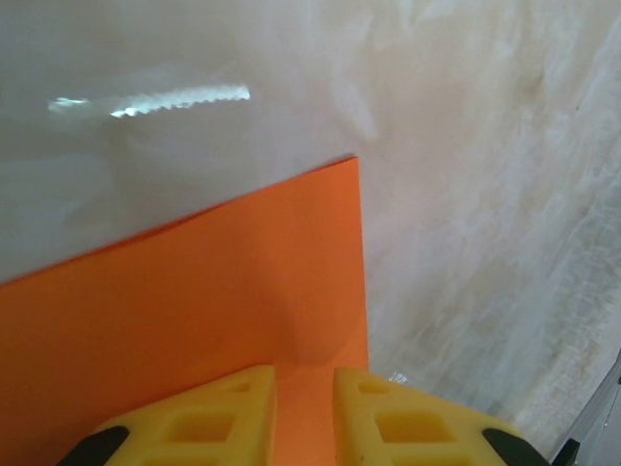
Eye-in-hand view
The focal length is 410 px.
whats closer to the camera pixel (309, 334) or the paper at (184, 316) paper at (184, 316)
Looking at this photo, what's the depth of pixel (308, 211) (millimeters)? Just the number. 84
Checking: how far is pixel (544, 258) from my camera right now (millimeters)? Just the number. 201
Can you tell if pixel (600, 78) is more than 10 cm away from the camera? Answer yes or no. yes
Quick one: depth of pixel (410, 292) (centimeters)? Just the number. 12
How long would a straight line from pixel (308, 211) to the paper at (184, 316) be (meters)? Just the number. 0.03
